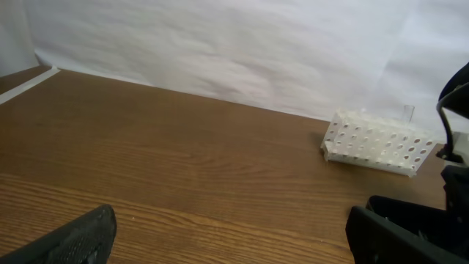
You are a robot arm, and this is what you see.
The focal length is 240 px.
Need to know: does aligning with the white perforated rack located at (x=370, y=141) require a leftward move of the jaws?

no

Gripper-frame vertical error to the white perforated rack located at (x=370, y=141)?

down: 0.144 m

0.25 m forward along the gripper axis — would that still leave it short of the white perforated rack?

yes

